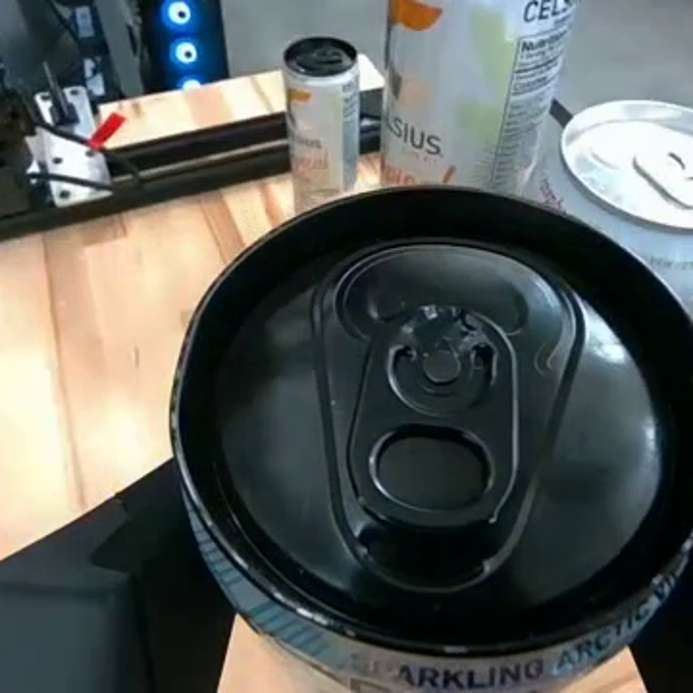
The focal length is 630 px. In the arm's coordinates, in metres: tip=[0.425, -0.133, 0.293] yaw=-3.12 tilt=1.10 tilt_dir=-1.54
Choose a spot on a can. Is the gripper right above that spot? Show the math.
Can: pixel (443, 416)
Spot straight below the gripper: (430, 446)
Error right in the picture: about -0.001 m
Error up in the picture: about -0.016 m, ignoring height (the point only appears above the landing spot because of the viewpoint)
Picture right, in the arm's axes = (cos(yaw), sin(yaw)) = (cos(-3.12), sin(-3.12)) = (-1.000, -0.022)
Picture up, in the arm's axes = (-sin(yaw), cos(yaw)) = (0.022, -1.000)
Move = error right * picture right + error up * picture up = -0.001 * (-1.000, -0.022) + (-0.016) * (0.022, -1.000) = (0.001, 0.016) m
New position = tip + move = (0.425, -0.133) + (0.001, 0.016) = (0.426, -0.117) m
Length of the move = sqrt(0.001^2 + 0.016^2) = 0.016 m
Lined up (within 0.02 m)? 0.016 < 0.02, so yes
